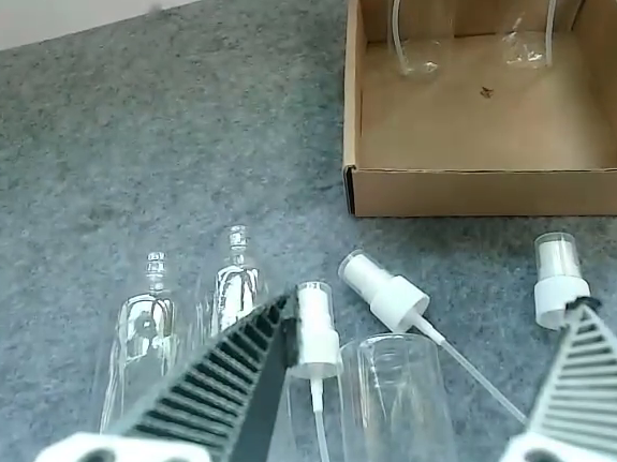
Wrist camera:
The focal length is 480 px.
Q: How far does the camera sit from pixel <419, 396>?
A: 209 mm.
Q: does the camera sit more than 500 mm from pixel <398, 325>
(Y/N)
A: N.
Q: camera to pixel <169, 9> distance pls
A: 397 mm.
Q: depth of pixel <360, 386>
A: 215 mm.
Q: Work out whether pixel <218, 78> or pixel <456, 116> is the more distant one.
A: Pixel <218, 78>.
Q: How distant is pixel <398, 325> from pixel <3, 434>?
A: 189 mm.
Q: If you stretched a string from pixel <419, 396> straight to pixel <456, 116>, how long would it be?
A: 167 mm.
Q: I want to know how far pixel <3, 434> is from the camera.
A: 224 mm.
